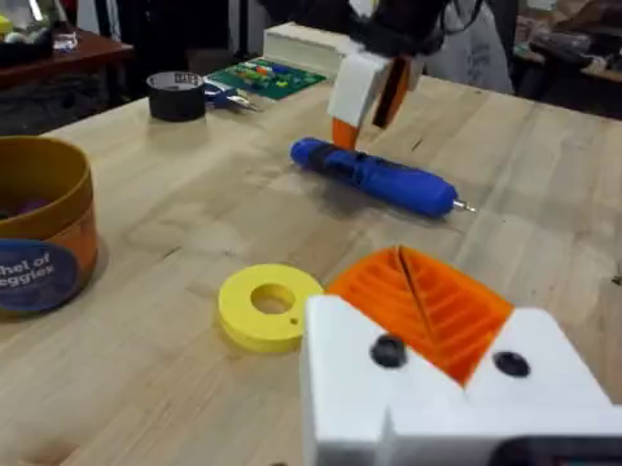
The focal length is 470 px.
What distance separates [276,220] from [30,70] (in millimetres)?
1068

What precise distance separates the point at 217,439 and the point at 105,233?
25.8cm

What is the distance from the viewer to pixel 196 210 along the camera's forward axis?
1.683 ft

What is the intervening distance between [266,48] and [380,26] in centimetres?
68.6

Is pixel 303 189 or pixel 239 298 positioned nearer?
pixel 239 298

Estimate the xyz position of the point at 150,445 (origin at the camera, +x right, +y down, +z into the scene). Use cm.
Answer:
(-10.1, 13.5, 29.2)

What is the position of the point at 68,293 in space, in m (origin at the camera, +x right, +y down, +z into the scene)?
(-0.199, 0.049, 0.375)

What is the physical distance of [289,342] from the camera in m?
0.355

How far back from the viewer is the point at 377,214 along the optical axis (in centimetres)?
52.9

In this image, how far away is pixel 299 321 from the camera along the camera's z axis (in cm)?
36.6

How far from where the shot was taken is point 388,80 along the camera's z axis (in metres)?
0.482

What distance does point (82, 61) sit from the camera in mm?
1307

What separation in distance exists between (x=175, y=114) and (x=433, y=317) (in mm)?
657

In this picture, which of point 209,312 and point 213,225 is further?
point 213,225

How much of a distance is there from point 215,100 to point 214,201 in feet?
0.966

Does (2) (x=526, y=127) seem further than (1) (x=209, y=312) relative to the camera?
Yes

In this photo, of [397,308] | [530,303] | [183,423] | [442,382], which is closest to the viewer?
[442,382]

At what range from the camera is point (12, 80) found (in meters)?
1.174

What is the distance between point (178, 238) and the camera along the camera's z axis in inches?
18.45

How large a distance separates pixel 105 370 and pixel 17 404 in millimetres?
58

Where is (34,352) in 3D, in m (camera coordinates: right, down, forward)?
(-0.207, 0.090, 0.341)

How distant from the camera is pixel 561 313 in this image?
424mm

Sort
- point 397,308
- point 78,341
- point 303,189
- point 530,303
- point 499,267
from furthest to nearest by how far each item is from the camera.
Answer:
point 303,189 > point 499,267 > point 530,303 > point 78,341 > point 397,308
